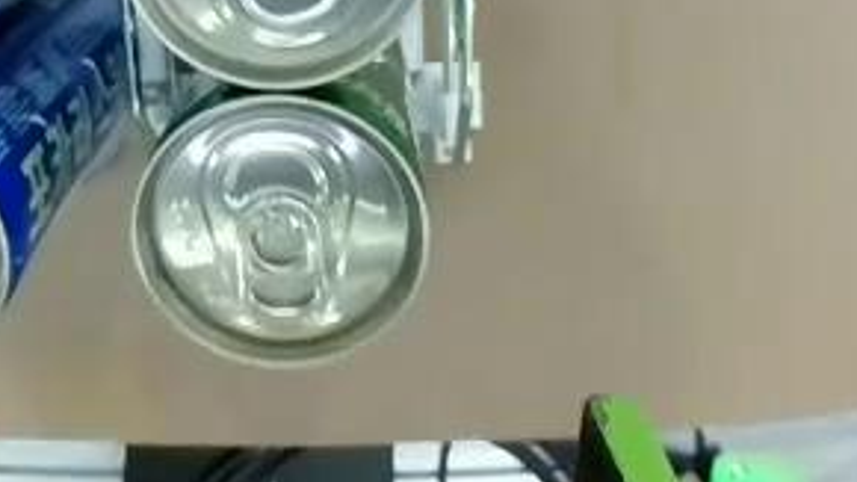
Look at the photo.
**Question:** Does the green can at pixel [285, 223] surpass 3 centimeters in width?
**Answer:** Yep

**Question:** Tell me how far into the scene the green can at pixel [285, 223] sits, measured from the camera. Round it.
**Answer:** 19 centimeters

